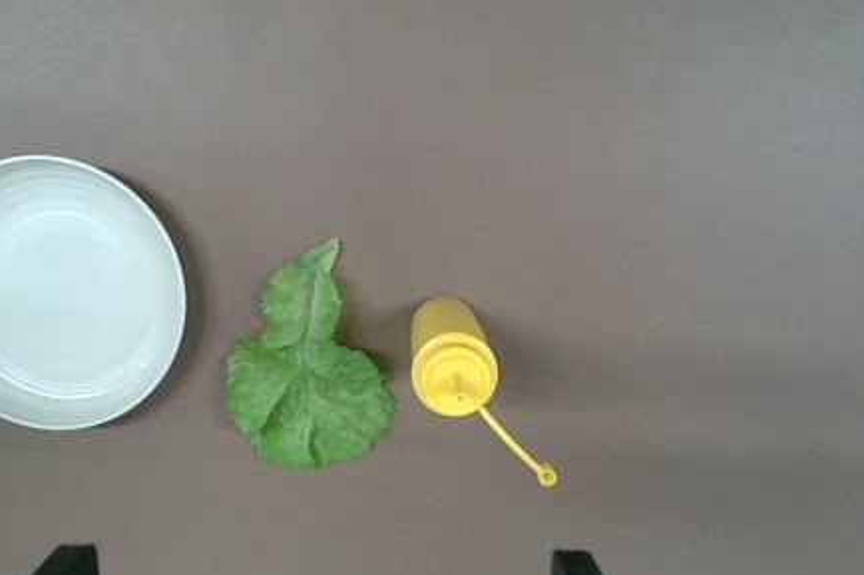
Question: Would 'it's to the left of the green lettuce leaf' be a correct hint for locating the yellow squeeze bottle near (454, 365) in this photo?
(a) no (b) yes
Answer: (a)

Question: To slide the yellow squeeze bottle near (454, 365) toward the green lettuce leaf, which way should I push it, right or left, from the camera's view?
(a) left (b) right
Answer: (a)

